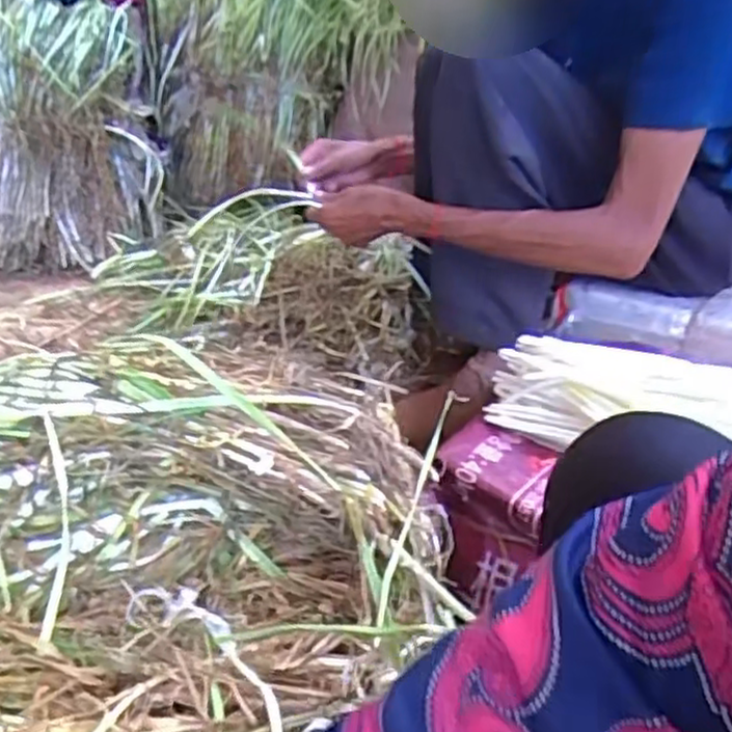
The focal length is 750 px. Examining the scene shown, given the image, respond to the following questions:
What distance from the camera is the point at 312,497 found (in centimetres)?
55.0

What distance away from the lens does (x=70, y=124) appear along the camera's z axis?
4.205 feet

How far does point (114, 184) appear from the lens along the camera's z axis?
1.390 metres

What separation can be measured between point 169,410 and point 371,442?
0.528 ft

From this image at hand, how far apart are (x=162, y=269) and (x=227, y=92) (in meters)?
0.383

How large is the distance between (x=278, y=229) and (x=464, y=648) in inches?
44.63

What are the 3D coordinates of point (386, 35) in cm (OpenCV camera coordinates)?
(3.6, -57.8, 127.6)

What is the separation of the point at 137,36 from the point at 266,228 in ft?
1.435

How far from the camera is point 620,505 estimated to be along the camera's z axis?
30.0 cm

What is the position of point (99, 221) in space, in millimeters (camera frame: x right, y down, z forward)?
(-499, -270, 1371)

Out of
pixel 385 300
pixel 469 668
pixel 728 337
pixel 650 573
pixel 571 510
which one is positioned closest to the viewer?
pixel 650 573

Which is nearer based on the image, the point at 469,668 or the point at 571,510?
the point at 469,668

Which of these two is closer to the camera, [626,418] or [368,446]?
[626,418]

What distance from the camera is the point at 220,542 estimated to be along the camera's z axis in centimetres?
55.5

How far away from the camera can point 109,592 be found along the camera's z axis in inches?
21.40

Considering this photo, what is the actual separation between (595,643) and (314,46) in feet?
4.589

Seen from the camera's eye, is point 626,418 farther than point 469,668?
Yes

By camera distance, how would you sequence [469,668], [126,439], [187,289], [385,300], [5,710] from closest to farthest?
[469,668], [5,710], [126,439], [385,300], [187,289]

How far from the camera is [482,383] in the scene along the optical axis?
1.034 m

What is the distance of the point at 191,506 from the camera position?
56.3cm

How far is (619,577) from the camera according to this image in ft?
0.872

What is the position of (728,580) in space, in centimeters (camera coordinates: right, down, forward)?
(10.8, 6.4, 23.5)

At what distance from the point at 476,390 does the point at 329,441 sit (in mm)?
481
